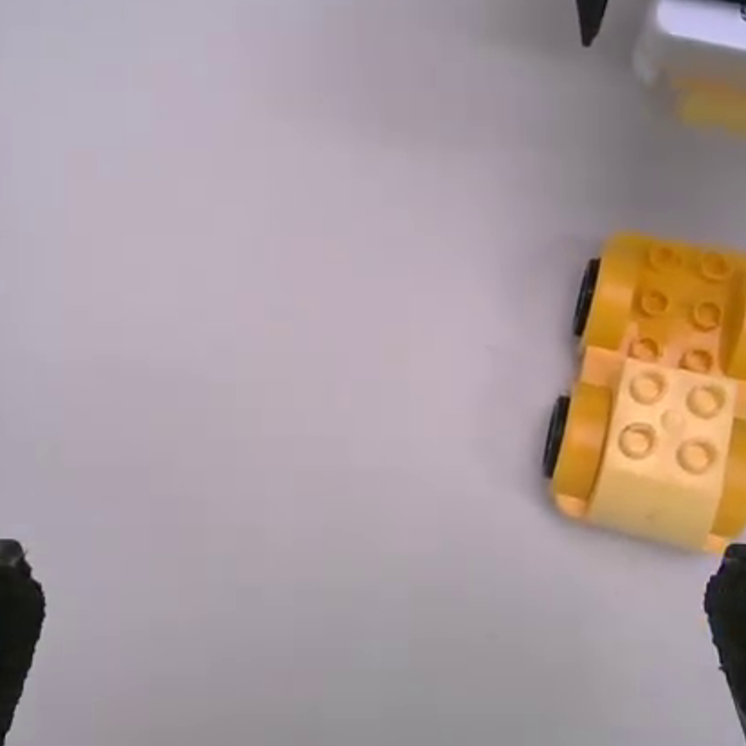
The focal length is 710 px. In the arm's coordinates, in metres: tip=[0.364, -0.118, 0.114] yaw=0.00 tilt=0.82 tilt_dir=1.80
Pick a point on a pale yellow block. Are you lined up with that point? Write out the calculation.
Pale yellow block: pixel (658, 489)
Where the gripper would land if it went straight down: (474, 580)
Offset right in the image ≈ 0.056 m
Offset up in the image ≈ 0.024 m
Image right, in the arm's axes = (cos(yaw), sin(yaw)) = (cos(0.00), sin(0.00)) = (1.000, 0.000)
Image up, in the arm's axes = (-sin(yaw), cos(yaw)) = (0.000, 1.000)
Move = offset right × image right + offset up × image up = 0.056 × (1.000, 0.000) + 0.024 × (0.000, 1.000) = (0.056, 0.024) m
Goal = tip + move = (0.364, -0.118) + (0.056, 0.024) = (0.420, -0.094) m
Distance to move = √(0.056² + 0.024²) = 0.061 m
Lined up (within 0.02 m)? 0.061 ≥ 0.02, so no
